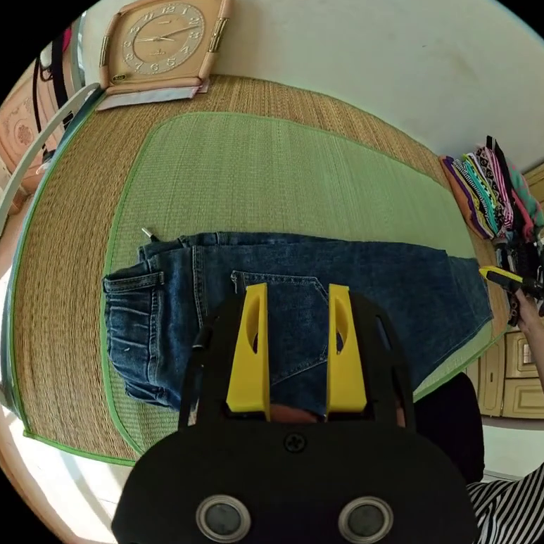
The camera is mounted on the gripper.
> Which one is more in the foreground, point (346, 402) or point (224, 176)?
point (346, 402)
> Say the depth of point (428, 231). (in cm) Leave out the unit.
49.5
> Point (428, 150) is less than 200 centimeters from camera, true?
yes
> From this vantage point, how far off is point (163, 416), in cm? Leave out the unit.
22.0
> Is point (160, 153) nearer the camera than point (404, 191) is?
yes
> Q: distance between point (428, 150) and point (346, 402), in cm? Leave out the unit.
126.0
